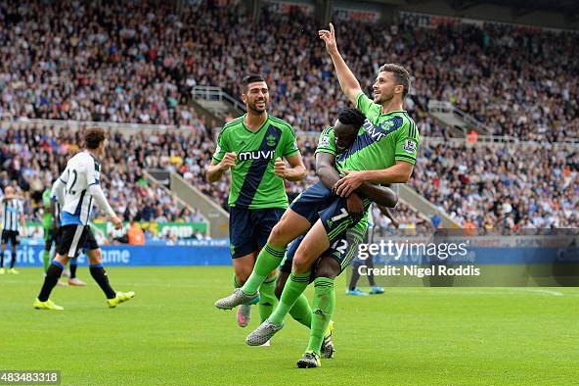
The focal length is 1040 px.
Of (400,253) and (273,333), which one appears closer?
(273,333)

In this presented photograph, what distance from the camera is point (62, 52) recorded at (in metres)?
43.0

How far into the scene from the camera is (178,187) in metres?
39.1

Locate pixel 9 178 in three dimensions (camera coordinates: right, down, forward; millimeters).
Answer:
(-9428, -477, 35182)

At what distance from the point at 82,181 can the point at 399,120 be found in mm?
7042

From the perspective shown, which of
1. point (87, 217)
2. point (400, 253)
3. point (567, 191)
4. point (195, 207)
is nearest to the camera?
point (87, 217)

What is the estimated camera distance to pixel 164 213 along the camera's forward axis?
37076 mm

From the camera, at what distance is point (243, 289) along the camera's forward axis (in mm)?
9268

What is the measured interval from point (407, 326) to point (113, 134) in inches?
1101

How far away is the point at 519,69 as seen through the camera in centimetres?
5786

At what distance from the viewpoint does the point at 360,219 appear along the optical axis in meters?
9.00

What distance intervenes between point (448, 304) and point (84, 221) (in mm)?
6304

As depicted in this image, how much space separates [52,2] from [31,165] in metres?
12.1

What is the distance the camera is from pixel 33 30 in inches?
1707

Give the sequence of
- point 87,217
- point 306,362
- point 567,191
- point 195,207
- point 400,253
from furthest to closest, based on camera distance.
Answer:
point 567,191 → point 195,207 → point 400,253 → point 87,217 → point 306,362

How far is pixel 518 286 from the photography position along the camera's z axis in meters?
24.2

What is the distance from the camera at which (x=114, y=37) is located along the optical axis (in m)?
45.7

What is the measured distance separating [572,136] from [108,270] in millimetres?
31199

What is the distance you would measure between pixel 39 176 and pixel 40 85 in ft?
21.7

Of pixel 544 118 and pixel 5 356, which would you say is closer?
pixel 5 356

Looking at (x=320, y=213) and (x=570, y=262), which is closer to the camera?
(x=320, y=213)

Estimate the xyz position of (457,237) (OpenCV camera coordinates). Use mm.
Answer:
(4073, 1081, 25365)

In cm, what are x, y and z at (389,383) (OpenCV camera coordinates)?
(74, 140, 768)
